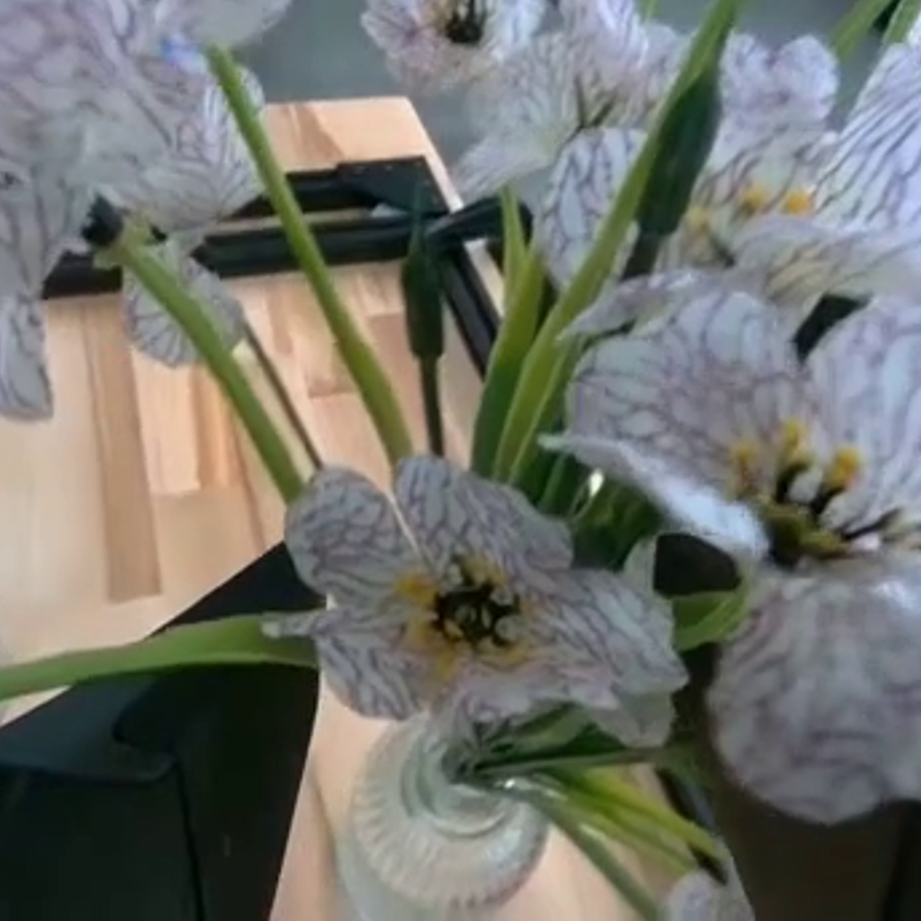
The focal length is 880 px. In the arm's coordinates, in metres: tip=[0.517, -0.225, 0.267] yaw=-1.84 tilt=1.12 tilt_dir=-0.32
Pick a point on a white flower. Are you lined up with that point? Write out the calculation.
White flower: at (477, 635)
Spot straight below the gripper: (513, 577)
Gap right in the picture ≈ -0.008 m
Gap up in the picture ≈ -0.018 m
Picture right, in the arm's axes = (cos(yaw), sin(yaw)) = (cos(-1.84), sin(-1.84)) = (-0.266, -0.964)
Picture up, in the arm's axes = (-sin(yaw), cos(yaw)) = (0.964, -0.266)
Move = gap right × picture right + gap up × picture up = -0.008 × (-0.266, -0.964) + (-0.018) × (0.964, -0.266) = (-0.015, 0.013) m
New position = tip + move = (0.517, -0.225) + (-0.015, 0.013) = (0.502, -0.212) m
Distance to move = √((-0.015)² + 0.013²) = 0.01985 m
Lined up (within 0.02 m)? 0.01985 < 0.02, so yes
